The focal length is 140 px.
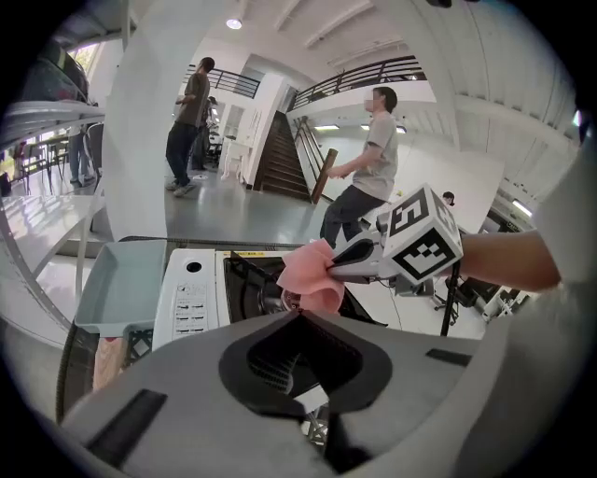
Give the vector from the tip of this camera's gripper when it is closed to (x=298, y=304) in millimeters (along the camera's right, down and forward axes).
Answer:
(-8, 47, 98)

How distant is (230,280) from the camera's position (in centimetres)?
19.6

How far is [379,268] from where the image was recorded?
0.165 meters

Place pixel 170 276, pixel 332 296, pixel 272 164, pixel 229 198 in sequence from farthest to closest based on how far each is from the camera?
1. pixel 272 164
2. pixel 229 198
3. pixel 332 296
4. pixel 170 276

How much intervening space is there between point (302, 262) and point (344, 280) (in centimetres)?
7.6

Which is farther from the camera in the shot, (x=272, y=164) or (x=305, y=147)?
(x=305, y=147)

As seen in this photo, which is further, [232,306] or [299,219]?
[299,219]

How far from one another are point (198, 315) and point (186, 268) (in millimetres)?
82

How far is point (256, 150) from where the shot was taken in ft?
6.925

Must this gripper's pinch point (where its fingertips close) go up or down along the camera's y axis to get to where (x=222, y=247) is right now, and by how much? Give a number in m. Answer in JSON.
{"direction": "up", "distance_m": 0.032}

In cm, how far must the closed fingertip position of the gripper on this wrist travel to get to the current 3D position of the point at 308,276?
10.7

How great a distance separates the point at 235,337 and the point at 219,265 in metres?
0.172

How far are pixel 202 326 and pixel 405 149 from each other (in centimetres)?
389.2

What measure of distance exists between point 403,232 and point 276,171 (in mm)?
3217

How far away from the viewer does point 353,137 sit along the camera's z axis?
3241mm

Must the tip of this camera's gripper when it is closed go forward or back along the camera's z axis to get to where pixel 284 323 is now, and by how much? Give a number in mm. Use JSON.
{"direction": "back", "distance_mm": 25}

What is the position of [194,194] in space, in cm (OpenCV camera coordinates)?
(-144.2, -63.4, 162.9)

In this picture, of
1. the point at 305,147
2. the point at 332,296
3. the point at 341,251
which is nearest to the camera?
the point at 332,296

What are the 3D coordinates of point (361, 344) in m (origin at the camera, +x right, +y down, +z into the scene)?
(0.031, 0.051, 0.056)

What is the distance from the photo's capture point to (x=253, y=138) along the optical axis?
226.0 cm

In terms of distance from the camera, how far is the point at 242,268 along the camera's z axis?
8.70 inches

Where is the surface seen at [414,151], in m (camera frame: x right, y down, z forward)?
(2.457, -1.890, 2.183)

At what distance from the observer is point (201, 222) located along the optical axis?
124.7cm

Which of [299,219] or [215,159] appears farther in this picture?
[215,159]

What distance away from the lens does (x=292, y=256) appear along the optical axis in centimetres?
22.9

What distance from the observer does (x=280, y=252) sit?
1.001 feet

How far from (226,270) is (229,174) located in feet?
10.297
